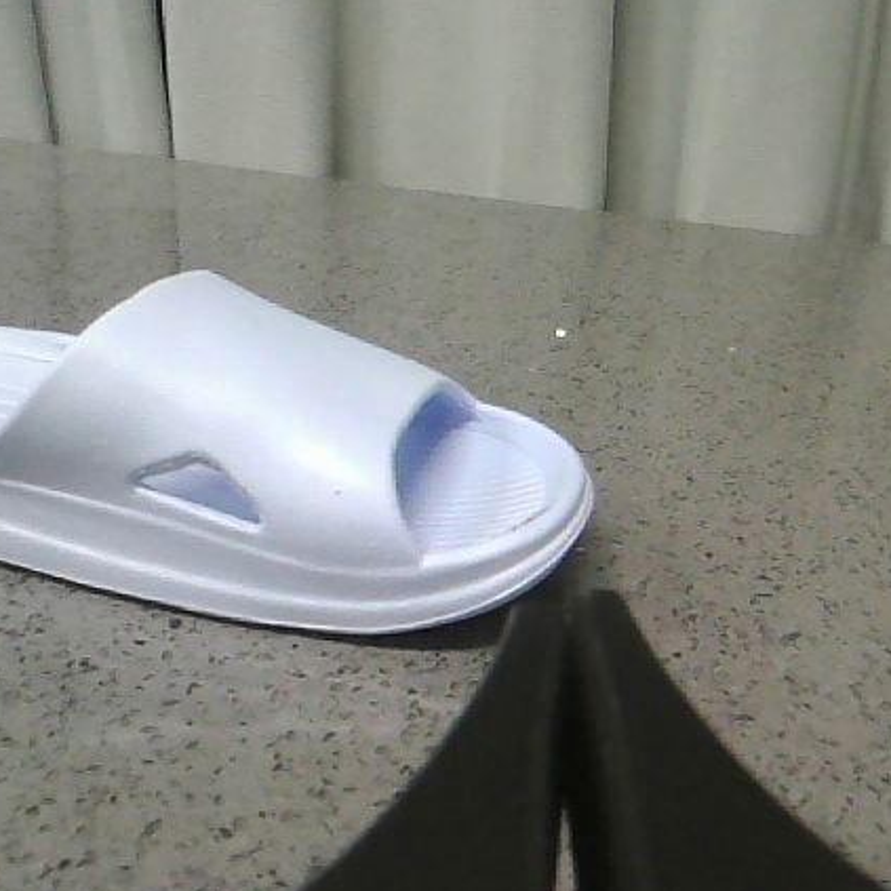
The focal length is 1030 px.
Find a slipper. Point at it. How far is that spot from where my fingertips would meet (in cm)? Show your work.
Where the fingertips would meet: at (576, 673), depth ~ 11.7 cm
Slipper: at (218, 456), depth ~ 24.1 cm
Ahead = object depth - fingertip depth = 24.1 - 11.7 = 12.4 cm
Right of the fingertips ~ -8.3 cm
Down from the fingertips ~ -1.7 cm
Distance = sqrt(ahead**2 + right**2 + down**2) = sqrt(12.4**2 + (-8.3)**2 + (-1.7)**2) = 15.0 cm
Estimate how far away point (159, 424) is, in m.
0.241
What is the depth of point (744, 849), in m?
0.067
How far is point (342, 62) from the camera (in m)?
0.607
